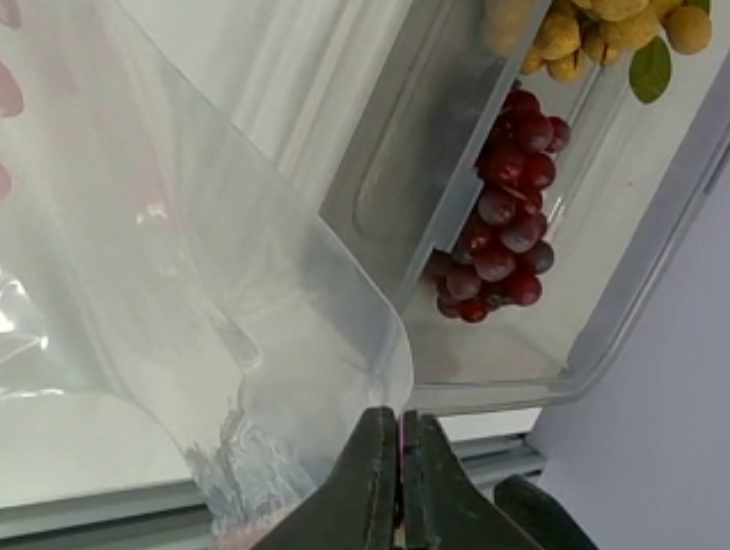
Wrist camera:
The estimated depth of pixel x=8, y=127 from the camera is 32.3 cm.
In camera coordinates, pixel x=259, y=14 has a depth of 37.4 cm.
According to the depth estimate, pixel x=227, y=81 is 37.9 cm from the camera.
